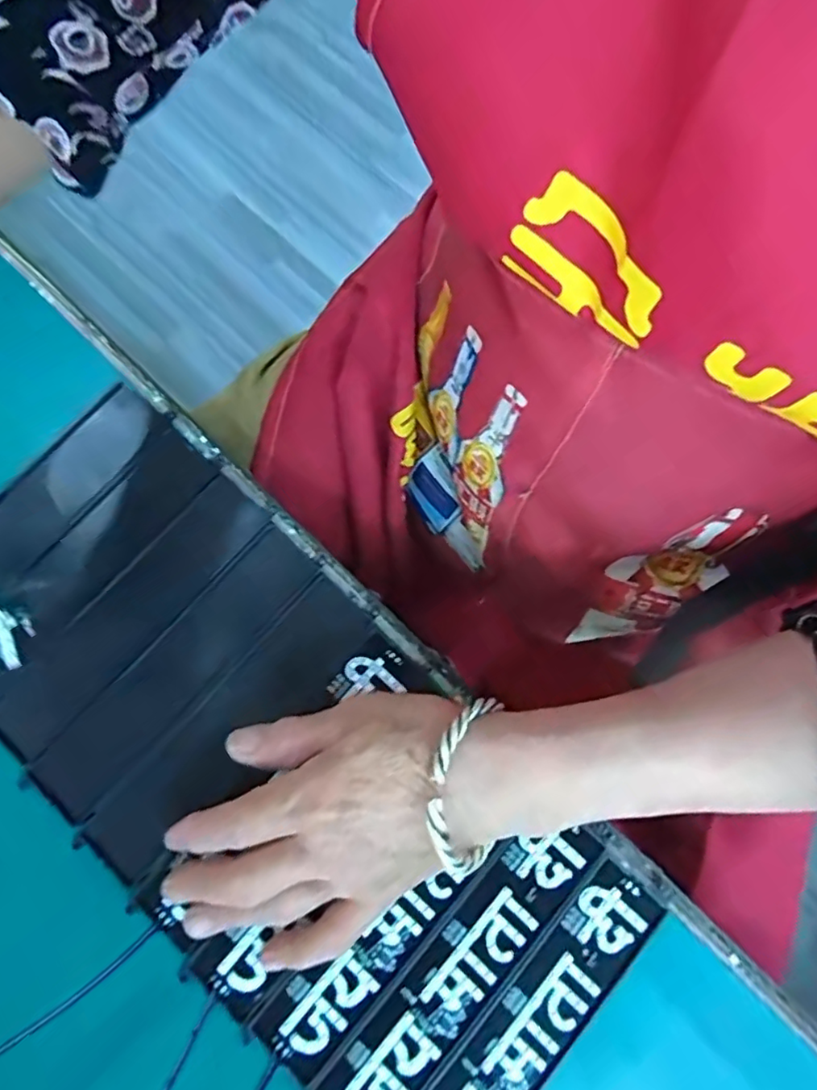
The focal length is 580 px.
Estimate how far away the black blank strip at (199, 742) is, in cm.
29.0
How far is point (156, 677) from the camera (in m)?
0.293
